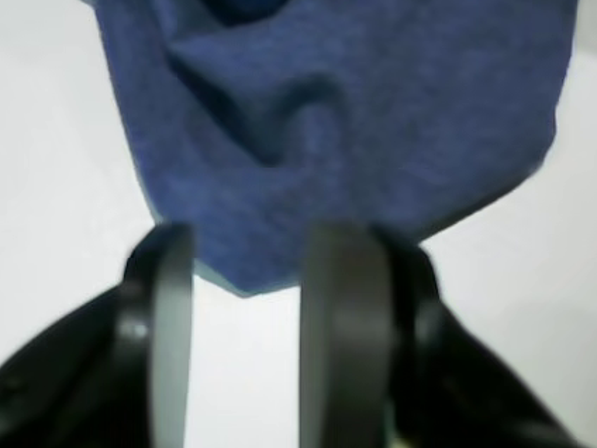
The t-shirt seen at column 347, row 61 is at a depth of 0.213 meters.
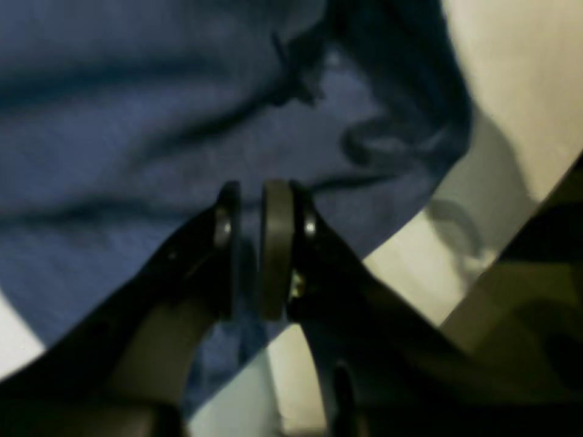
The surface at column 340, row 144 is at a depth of 0.191 meters.
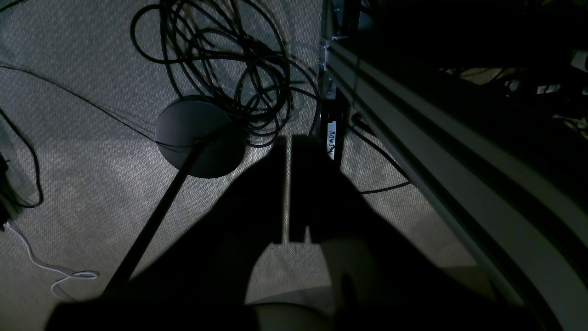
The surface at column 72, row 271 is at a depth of 1.126 meters.
